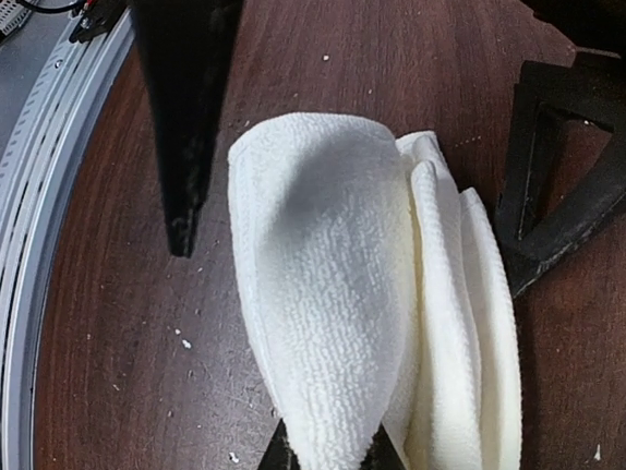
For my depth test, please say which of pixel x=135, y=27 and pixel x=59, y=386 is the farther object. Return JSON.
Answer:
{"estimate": "pixel x=59, y=386"}
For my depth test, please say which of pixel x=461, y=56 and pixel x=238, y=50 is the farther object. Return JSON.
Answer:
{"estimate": "pixel x=238, y=50"}
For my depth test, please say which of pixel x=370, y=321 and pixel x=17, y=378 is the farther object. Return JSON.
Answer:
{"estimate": "pixel x=17, y=378"}
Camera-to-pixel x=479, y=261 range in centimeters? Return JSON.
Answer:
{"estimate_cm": 10.7}
